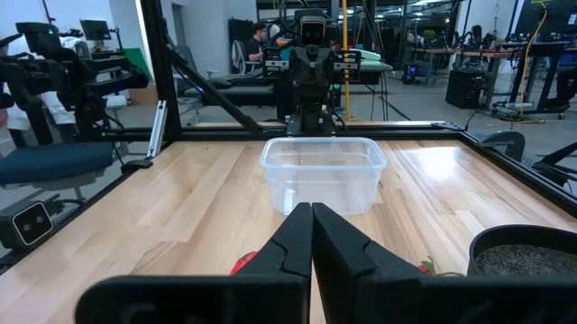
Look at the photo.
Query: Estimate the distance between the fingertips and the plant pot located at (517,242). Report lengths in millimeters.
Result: Approximately 215 millimeters.
